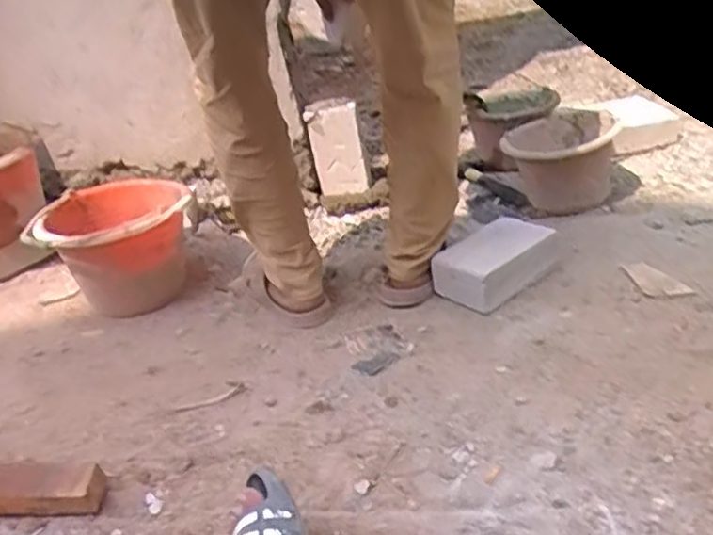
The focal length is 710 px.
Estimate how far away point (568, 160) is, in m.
1.500
